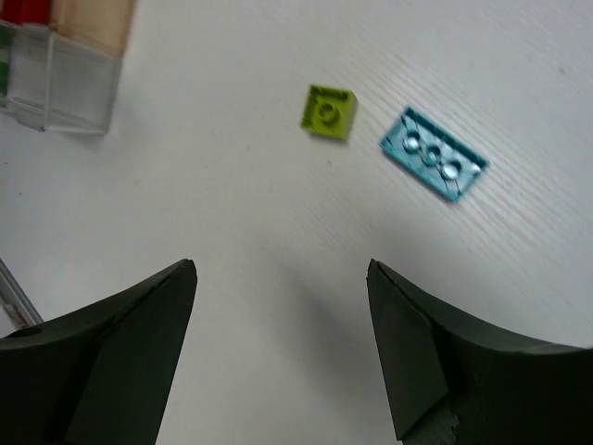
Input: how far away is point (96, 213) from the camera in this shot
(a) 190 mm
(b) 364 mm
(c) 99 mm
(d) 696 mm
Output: b
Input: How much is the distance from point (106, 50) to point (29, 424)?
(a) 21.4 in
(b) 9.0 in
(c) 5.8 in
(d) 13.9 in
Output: d
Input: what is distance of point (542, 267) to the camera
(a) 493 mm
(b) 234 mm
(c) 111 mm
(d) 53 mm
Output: b
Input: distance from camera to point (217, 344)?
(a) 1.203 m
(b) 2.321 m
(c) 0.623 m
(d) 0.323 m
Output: d
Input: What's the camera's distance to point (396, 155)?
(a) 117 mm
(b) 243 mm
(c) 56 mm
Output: b
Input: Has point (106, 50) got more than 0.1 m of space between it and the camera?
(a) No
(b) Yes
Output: b
